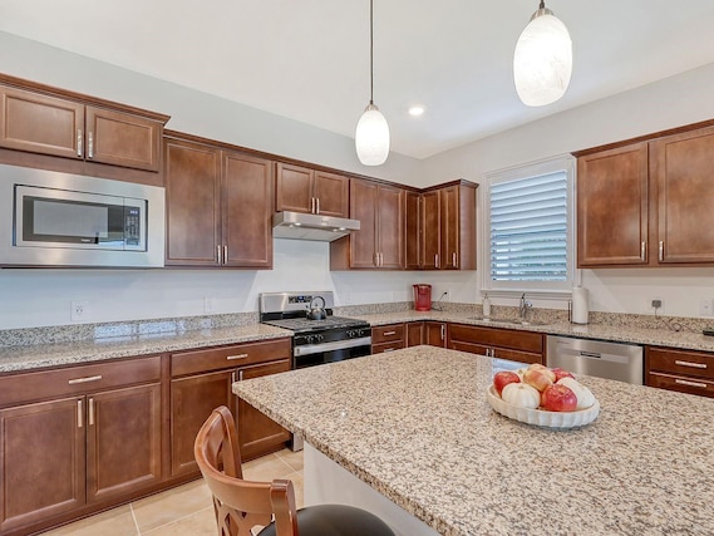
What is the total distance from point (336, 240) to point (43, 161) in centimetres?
237

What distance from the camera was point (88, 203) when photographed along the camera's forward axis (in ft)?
7.27

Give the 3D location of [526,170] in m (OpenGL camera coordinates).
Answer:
(1.73, 1.00, -3.79)

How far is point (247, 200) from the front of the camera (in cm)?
306

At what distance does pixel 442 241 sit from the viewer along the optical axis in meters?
4.17

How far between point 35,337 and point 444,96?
3.48m

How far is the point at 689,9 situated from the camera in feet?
6.97

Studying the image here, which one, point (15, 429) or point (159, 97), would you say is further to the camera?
point (159, 97)

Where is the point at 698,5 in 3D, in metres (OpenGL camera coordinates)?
(1.94, 1.49, -2.10)

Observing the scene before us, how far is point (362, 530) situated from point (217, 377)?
181cm

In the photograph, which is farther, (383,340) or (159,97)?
(383,340)

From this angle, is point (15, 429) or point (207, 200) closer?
point (15, 429)

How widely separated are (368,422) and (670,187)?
2836 millimetres

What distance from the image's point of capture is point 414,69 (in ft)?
9.15

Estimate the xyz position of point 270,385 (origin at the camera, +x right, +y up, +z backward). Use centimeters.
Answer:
(-35, -48, -154)

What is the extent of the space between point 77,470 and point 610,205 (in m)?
3.98

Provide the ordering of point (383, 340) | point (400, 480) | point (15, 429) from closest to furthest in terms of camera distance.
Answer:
point (400, 480), point (15, 429), point (383, 340)

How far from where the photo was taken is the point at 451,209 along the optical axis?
4.09m

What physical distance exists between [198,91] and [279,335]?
2.12 metres

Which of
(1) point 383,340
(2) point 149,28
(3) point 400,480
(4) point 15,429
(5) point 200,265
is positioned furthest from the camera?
(1) point 383,340

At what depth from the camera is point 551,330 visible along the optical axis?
2.98 meters

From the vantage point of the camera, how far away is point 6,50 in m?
2.38

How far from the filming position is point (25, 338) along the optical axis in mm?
2379
